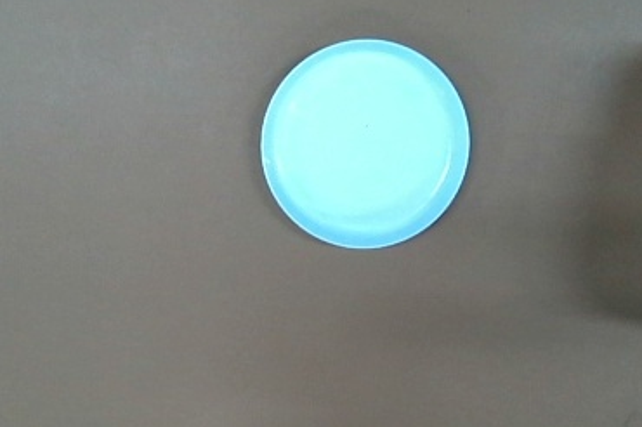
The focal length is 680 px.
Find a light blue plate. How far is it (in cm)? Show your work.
Position in the image: (366, 125)
Edges: (261, 144), (469, 144)
Size in pixels = 469 − 261 = 208 px
True size ≈ 18.7 cm
Distance from the camera = focal length × true size ÷ size in pixels = 680 × 18.7 ÷ 208 = 61.1 cm
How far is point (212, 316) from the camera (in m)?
0.655
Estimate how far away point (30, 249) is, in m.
0.649
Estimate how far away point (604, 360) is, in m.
0.649
